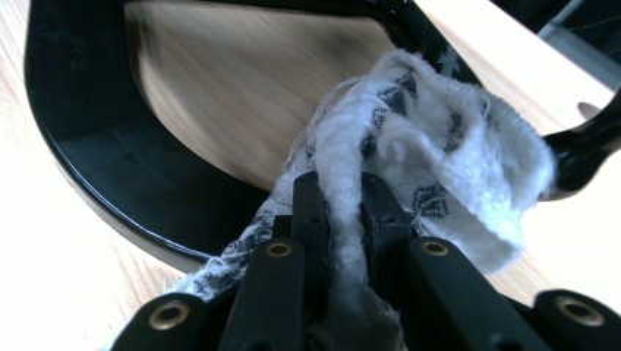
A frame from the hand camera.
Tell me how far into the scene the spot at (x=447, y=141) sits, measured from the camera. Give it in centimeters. 9.5 cm.
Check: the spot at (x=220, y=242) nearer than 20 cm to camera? Yes.
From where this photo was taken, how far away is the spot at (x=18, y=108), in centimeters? 13.3 cm.
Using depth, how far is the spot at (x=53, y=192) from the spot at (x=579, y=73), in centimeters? 43.7 cm.
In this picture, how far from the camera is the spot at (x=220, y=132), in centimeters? 15.6 cm.
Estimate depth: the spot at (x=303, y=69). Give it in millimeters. 203 mm.
